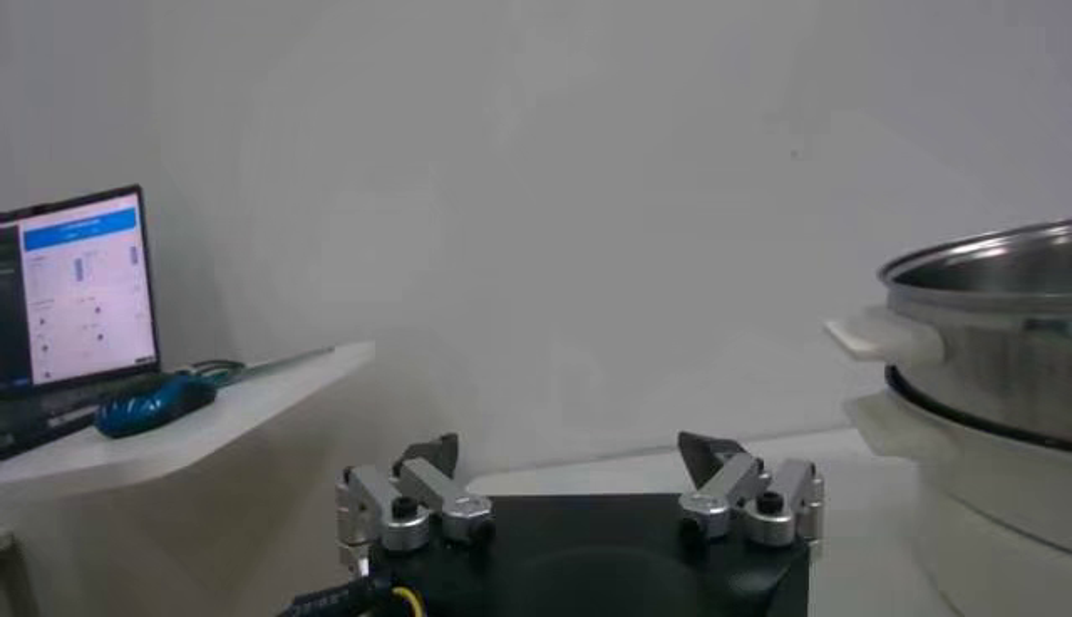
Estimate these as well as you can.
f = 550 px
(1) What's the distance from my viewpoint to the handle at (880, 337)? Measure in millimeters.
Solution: 321
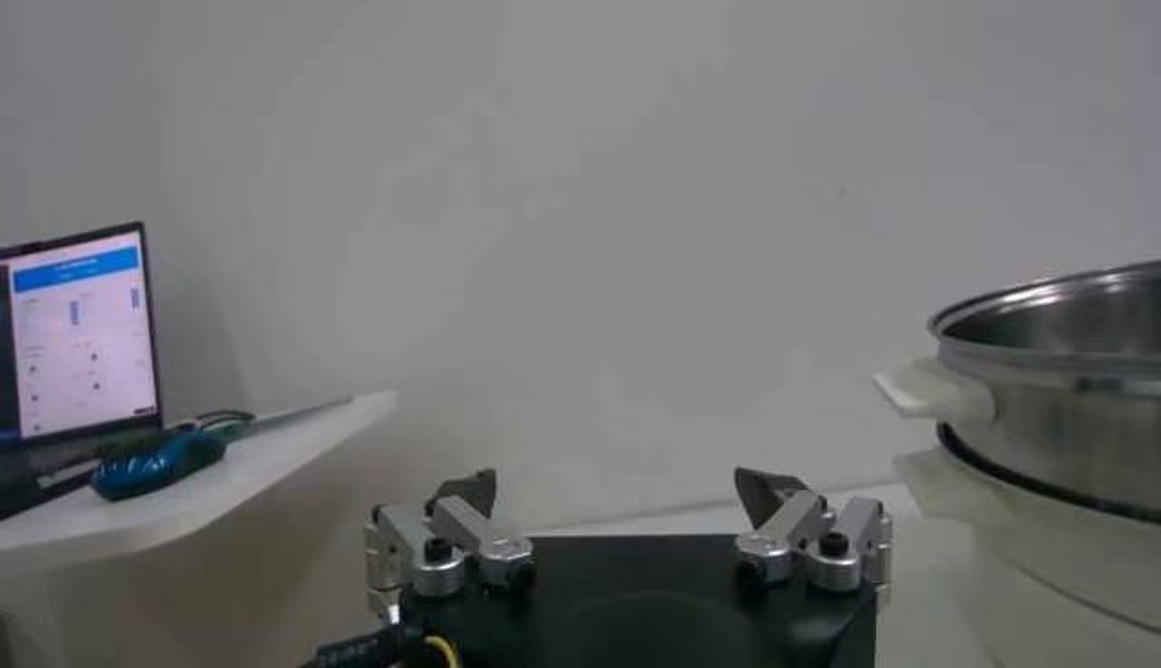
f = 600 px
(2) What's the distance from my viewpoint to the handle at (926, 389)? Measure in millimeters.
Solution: 338
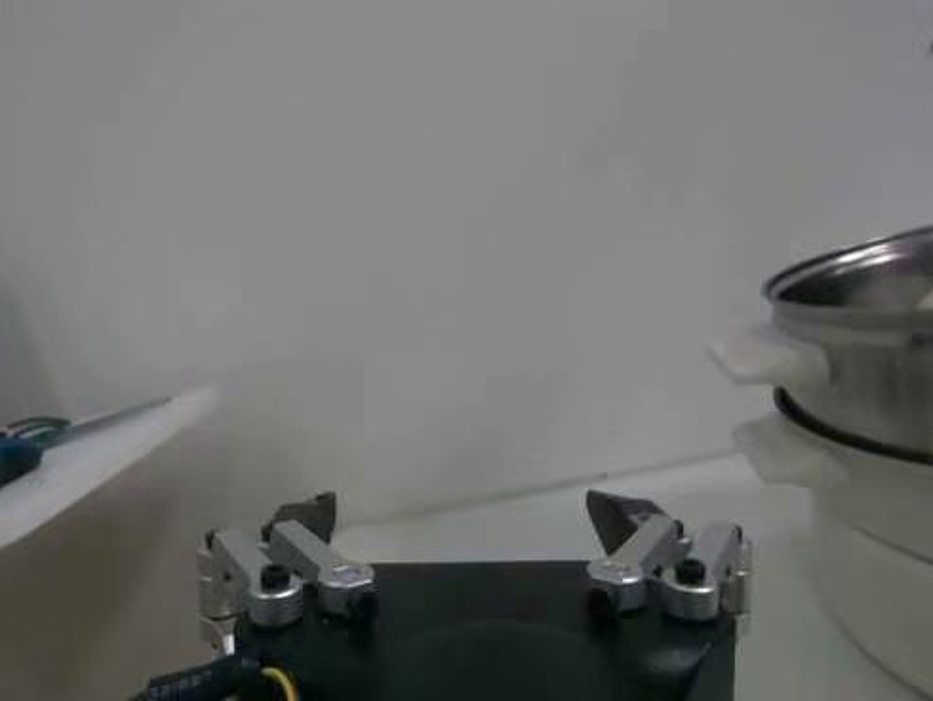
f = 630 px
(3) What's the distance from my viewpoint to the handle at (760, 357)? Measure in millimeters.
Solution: 346
